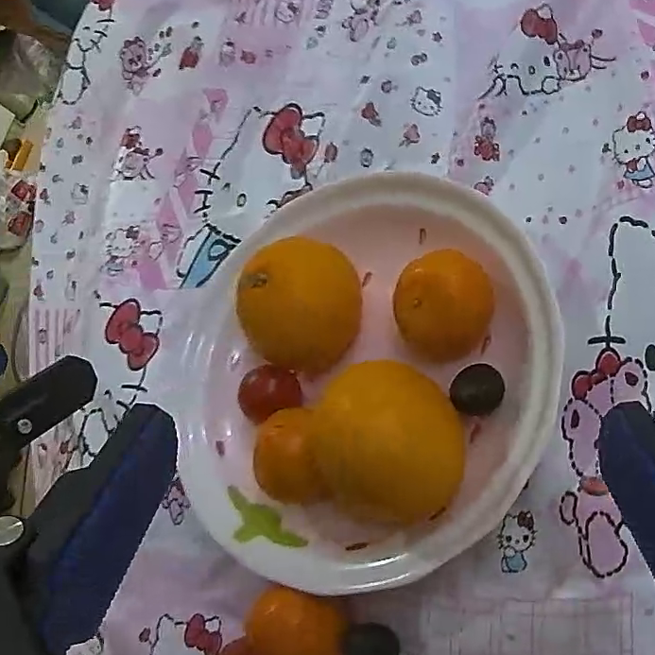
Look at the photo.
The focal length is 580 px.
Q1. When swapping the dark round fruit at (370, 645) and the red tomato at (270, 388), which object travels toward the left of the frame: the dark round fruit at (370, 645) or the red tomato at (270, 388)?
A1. the dark round fruit

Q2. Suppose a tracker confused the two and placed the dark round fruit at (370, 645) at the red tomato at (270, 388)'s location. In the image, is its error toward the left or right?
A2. left

